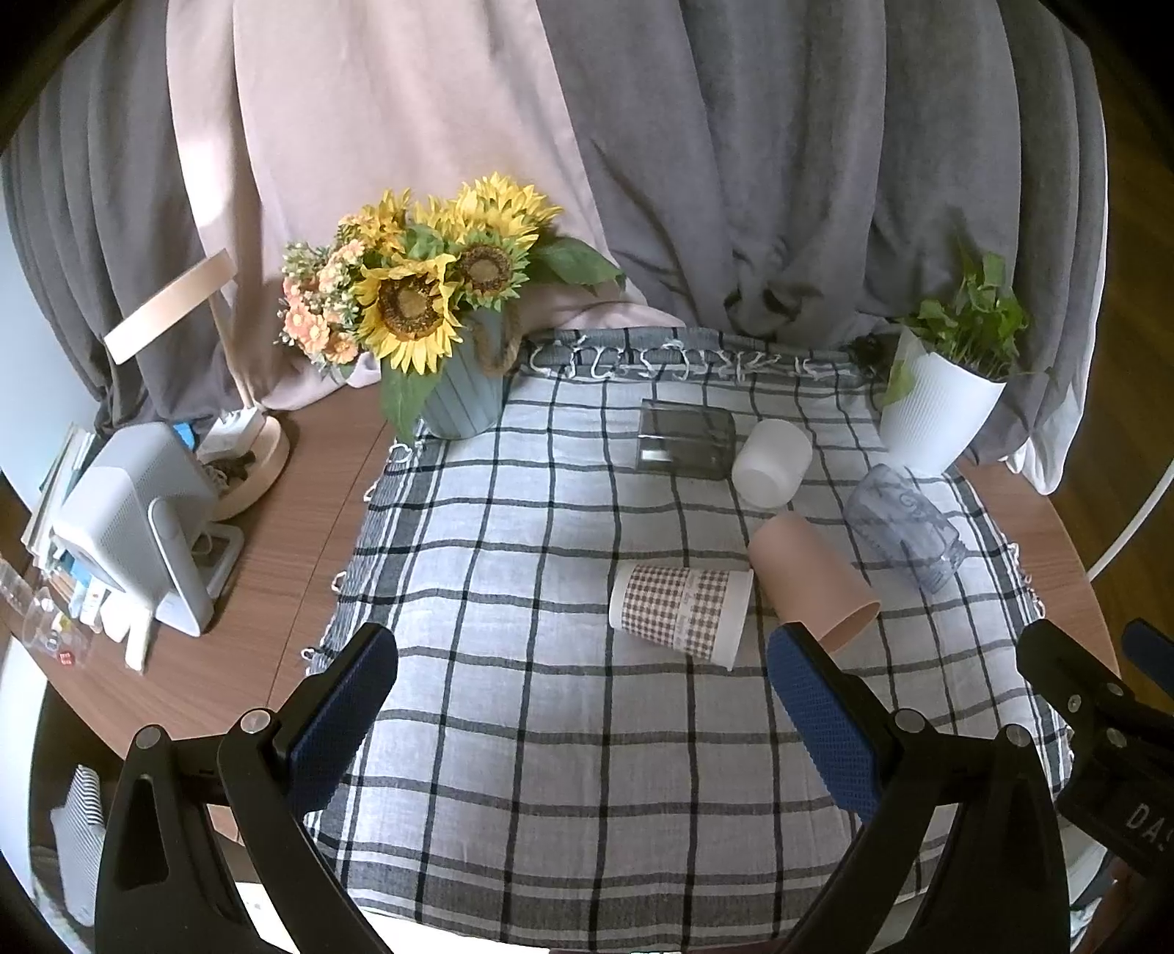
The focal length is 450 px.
1. Of the white cup @ (772,461) and the checked cloth @ (552,780), which sits deeper in the scene?
(1) the checked cloth
(2) the white cup
(2) the white cup
2. I need the actual distance from the white plant pot @ (931,425) to the checked cloth @ (552,780), not the on-screen one.
(1) 49.8 centimeters
(2) 73.1 centimeters
(3) 34.0 centimeters
(1) 49.8 centimeters
3. What width must the gripper clear to close on the checked paper cup @ (687,610)?
(1) 14.3 centimeters
(2) 5.5 centimeters
(3) 8.9 centimeters
(2) 5.5 centimeters
